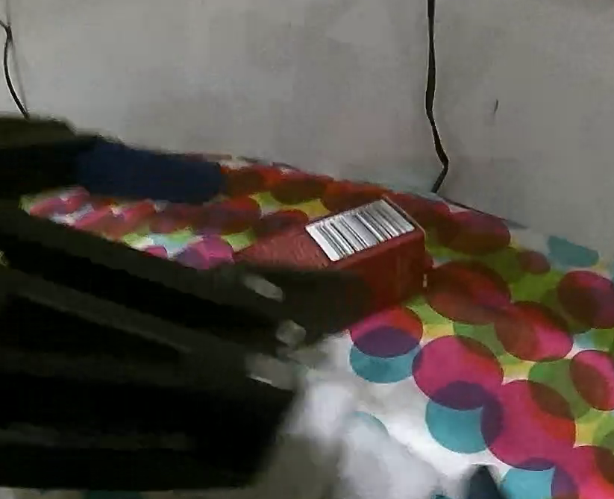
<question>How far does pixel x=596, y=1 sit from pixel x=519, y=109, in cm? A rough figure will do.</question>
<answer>The distance is about 6 centimeters.</answer>
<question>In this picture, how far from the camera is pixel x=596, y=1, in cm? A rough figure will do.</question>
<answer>13 centimeters or so.</answer>
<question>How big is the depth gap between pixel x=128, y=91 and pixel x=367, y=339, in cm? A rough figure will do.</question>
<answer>14 centimeters more distance.</answer>
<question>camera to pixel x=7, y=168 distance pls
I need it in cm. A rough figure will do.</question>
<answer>10 centimeters, roughly.</answer>
